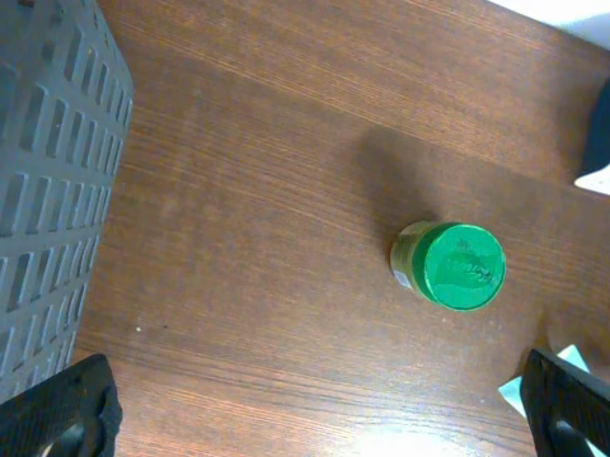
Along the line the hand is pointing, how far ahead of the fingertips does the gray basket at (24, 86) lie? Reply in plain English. 9.8 cm in the pointing direction.
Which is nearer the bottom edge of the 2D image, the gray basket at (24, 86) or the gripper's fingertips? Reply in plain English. The gripper's fingertips are closer to the bottom edge than the gray basket at (24, 86).
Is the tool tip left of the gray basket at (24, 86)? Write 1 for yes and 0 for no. 0
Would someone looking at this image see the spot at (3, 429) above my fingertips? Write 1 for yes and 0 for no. 0.
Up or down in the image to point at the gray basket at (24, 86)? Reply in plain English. Needs to go up.
